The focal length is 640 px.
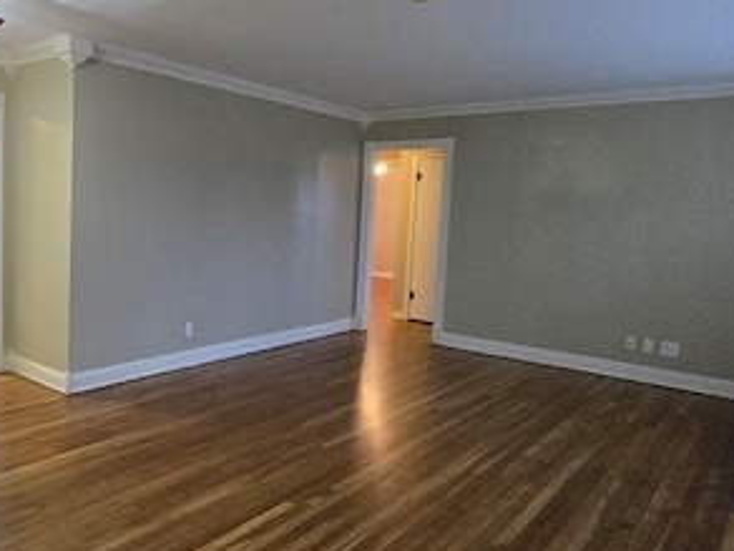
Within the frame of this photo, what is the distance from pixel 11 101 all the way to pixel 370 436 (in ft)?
11.5

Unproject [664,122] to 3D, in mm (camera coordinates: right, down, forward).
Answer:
(2245, -1244, 5906)

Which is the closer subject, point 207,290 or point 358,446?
point 358,446

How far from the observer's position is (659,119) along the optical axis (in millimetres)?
5922

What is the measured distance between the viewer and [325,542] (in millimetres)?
2703

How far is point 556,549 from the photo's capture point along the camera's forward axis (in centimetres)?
293

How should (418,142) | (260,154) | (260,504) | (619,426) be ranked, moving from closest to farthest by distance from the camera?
(260,504) < (619,426) < (260,154) < (418,142)

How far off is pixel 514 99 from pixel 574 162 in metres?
0.76

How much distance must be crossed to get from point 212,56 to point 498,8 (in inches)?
77.9

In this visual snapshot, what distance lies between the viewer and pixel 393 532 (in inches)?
113

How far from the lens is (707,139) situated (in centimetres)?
578

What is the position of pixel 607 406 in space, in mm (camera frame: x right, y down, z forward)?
(1603, 928, 5229)

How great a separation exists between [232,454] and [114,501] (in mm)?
820

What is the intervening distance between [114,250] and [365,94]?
9.07ft

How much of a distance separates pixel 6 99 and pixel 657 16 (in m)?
4.18

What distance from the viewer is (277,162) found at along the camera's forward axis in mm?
5961

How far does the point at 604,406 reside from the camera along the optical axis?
17.1 ft

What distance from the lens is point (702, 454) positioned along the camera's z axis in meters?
4.39

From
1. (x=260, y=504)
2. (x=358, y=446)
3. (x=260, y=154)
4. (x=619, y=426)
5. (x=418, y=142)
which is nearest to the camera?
(x=260, y=504)

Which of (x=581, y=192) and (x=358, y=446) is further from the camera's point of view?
(x=581, y=192)

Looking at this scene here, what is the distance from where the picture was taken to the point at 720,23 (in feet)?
13.1

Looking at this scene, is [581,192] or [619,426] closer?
[619,426]

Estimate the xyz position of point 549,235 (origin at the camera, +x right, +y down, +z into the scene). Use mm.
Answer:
(1516, -377, 6413)
